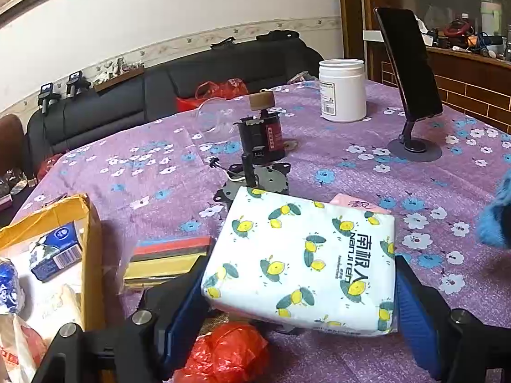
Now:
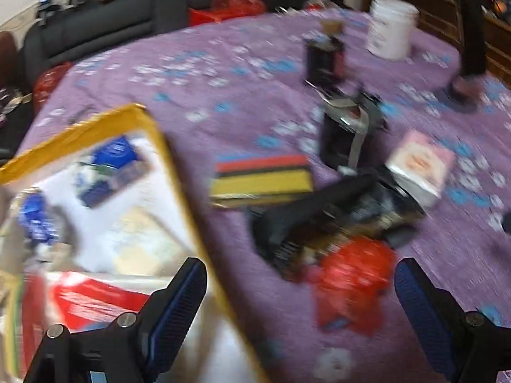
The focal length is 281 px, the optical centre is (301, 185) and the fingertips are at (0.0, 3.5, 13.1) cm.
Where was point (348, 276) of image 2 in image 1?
[205, 364]
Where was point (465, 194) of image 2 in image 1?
[407, 257]
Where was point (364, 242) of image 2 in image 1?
[231, 328]
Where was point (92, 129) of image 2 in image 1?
[48, 214]
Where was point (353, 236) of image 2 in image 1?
[230, 321]
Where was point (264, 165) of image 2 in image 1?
[167, 248]
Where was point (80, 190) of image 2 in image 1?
[32, 265]
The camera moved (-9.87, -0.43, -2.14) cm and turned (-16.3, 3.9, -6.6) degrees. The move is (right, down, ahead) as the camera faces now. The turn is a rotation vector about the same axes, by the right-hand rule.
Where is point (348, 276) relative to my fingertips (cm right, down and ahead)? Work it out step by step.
In image 1: (205, 364)
Lens distortion: too large to triangulate
Estimated depth ≈ 16.1 cm
Right of the camera ≈ 2.8 cm
Down from the camera ≈ 5.5 cm
Offset = (right, down, depth) − fingertips = (2.8, 5.5, 16.1) − (0.0, 3.5, 13.1) = (2.8, 2.0, 3.0) cm
Is that point where the fingertips would close? no
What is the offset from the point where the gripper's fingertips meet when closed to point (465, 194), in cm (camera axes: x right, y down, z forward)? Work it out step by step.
In image 1: (407, 257)
Lens distortion: too large to triangulate
Estimated depth ≈ 25.0 cm
Right of the camera ≈ 16.7 cm
Down from the camera ≈ 1.0 cm
Offset = (right, down, depth) − fingertips = (16.7, 1.0, 25.0) − (0.0, 3.5, 13.1) = (16.7, -2.5, 11.9) cm
Is that point where the fingertips would close? no
